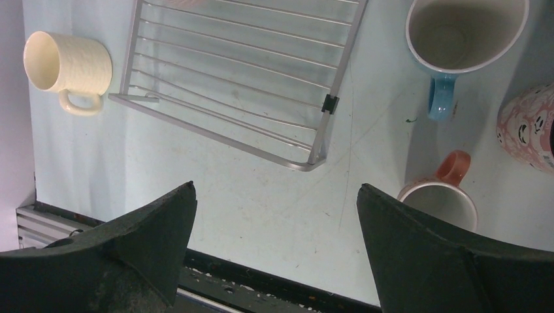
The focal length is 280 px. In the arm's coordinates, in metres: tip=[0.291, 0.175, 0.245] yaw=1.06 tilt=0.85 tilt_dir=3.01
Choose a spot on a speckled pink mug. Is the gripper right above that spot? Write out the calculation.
Speckled pink mug: pixel (433, 195)
Spot straight below the gripper: (347, 149)
Error right in the picture ≈ 0.104 m
Error up in the picture ≈ -0.050 m
Picture right, in the arm's axes = (cos(yaw), sin(yaw)) = (cos(1.06), sin(1.06)) = (0.489, 0.872)
Picture up, in the arm's axes = (-sin(yaw), cos(yaw)) = (-0.872, 0.489)
Move = error right × picture right + error up × picture up = 0.104 × (0.489, 0.872) + (-0.050) × (-0.872, 0.489) = (0.094, 0.066) m
Goal = tip + move = (0.291, 0.175) + (0.094, 0.066) = (0.385, 0.241) m
Length of the move = √(0.094² + 0.066²) = 0.115 m
Lined up (within 0.02 m)? 0.115 ≥ 0.02, so no
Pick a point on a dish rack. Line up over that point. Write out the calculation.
Dish rack: pixel (235, 65)
Spot straight below the gripper: (347, 149)
Error right in the picture ≈ -0.161 m
Error up in the picture ≈ 0.117 m
Picture right, in the arm's axes = (cos(yaw), sin(yaw)) = (cos(1.06), sin(1.06)) = (0.489, 0.872)
Picture up, in the arm's axes = (-sin(yaw), cos(yaw)) = (-0.872, 0.489)
Move = error right × picture right + error up × picture up = -0.161 × (0.489, 0.872) + 0.117 × (-0.872, 0.489) = (-0.181, -0.083) m
Goal = tip + move = (0.291, 0.175) + (-0.181, -0.083) = (0.110, 0.092) m
Length of the move = √((-0.181)² + (-0.083)²) = 0.199 m
Lined up before moving (within 0.02 m)? 0.199 ≥ 0.02, so no
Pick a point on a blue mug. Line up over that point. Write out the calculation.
Blue mug: pixel (462, 32)
Spot straight below the gripper: (347, 149)
Error right in the picture ≈ 0.119 m
Error up in the picture ≈ 0.130 m
Picture right, in the arm's axes = (cos(yaw), sin(yaw)) = (cos(1.06), sin(1.06)) = (0.489, 0.872)
Picture up, in the arm's axes = (-sin(yaw), cos(yaw)) = (-0.872, 0.489)
Move = error right × picture right + error up × picture up = 0.119 × (0.489, 0.872) + 0.130 × (-0.872, 0.489) = (-0.055, 0.167) m
Goal = tip + move = (0.291, 0.175) + (-0.055, 0.167) = (0.236, 0.342) m
Length of the move = √((-0.055)² + 0.167²) = 0.176 m
Lined up before moving (within 0.02 m)? 0.176 ≥ 0.02, so no
